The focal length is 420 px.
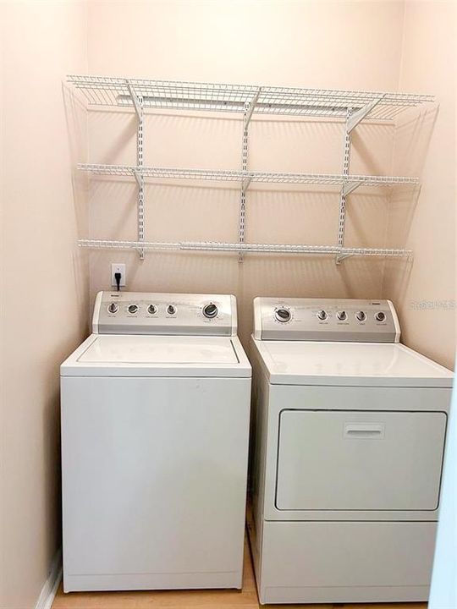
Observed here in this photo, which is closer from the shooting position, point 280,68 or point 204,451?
point 204,451

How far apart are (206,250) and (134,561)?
1.35 m

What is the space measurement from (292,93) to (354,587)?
1.97 meters

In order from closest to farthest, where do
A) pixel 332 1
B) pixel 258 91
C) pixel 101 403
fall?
1. pixel 101 403
2. pixel 258 91
3. pixel 332 1

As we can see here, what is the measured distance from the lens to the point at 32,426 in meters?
1.37

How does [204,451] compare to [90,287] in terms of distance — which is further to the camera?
[90,287]

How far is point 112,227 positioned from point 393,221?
1.39 m

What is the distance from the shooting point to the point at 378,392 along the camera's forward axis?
1449mm

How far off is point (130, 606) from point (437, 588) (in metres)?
1.36

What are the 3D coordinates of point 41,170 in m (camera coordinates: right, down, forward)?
(-0.61, -0.44, 1.39)

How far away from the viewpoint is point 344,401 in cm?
145

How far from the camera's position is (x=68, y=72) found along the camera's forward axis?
1.66m

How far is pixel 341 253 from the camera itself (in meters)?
2.09

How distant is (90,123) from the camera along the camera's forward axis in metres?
2.00

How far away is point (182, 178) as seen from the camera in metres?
2.07

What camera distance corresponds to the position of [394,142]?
2127 millimetres

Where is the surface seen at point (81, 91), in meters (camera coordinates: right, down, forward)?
(-0.65, -0.94, 1.86)

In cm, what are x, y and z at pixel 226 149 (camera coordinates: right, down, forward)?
(-1, -76, 206)

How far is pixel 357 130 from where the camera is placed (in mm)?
2107

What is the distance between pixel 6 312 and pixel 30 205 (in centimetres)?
36

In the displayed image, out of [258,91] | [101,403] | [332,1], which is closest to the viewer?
[101,403]

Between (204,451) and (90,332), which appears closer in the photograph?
(204,451)

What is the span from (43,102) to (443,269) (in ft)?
5.15
